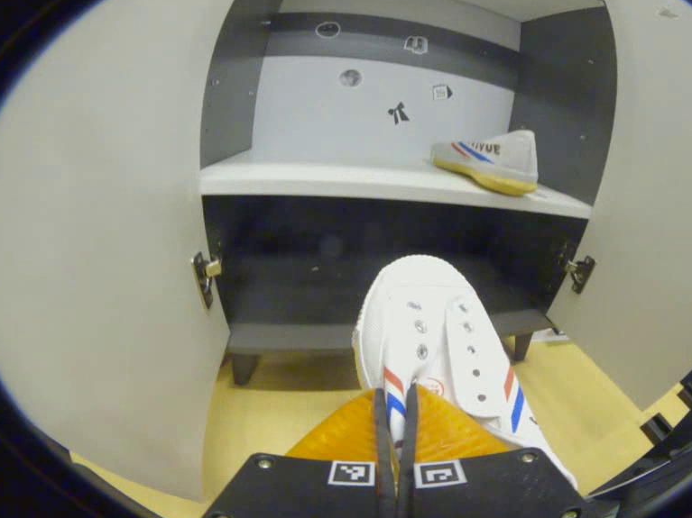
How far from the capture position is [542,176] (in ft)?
1.715

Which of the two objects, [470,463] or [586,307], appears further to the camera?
[586,307]

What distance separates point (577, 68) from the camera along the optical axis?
0.342m

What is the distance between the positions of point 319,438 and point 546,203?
0.486 meters

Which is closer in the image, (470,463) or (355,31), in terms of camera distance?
(470,463)

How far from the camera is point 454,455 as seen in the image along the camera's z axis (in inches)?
2.86

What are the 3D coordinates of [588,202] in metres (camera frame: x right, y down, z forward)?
(0.452, -0.121, 0.392)

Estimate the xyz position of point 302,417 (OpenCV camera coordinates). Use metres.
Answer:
(-0.091, 0.327, 0.453)

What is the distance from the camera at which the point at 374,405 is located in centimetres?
11.6

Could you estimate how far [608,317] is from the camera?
12.98 inches

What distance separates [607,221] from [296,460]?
55.9 centimetres

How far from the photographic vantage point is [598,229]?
36.5cm

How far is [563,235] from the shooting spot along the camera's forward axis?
0.461 metres

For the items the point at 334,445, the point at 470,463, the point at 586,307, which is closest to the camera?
the point at 470,463

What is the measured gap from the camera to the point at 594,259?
376mm

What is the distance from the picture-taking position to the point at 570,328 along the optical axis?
0.419 meters

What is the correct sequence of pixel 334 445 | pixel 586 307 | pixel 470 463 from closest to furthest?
pixel 470 463 < pixel 334 445 < pixel 586 307

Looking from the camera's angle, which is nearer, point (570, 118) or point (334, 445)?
point (334, 445)

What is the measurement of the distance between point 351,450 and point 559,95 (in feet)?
2.551

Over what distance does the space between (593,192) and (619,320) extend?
0.274 meters

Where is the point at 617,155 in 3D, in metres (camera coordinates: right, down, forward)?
(0.463, -0.207, 0.302)

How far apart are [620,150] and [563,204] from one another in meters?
0.170

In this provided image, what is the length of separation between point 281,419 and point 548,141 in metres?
0.868
